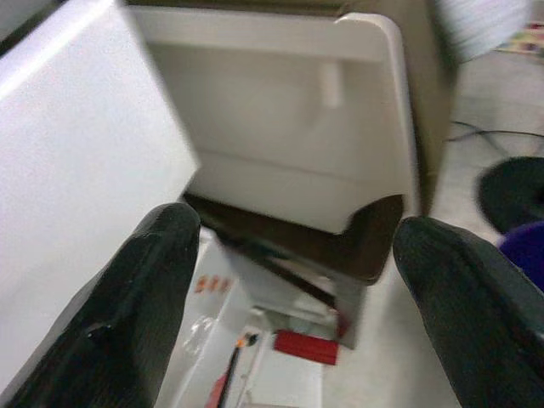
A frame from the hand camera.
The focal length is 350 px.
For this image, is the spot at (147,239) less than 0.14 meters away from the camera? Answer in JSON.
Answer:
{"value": true}
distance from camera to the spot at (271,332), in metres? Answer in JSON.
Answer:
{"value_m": 0.773}
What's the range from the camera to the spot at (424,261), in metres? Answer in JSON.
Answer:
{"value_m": 0.087}
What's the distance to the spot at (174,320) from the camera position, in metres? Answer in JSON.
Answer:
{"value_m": 0.085}
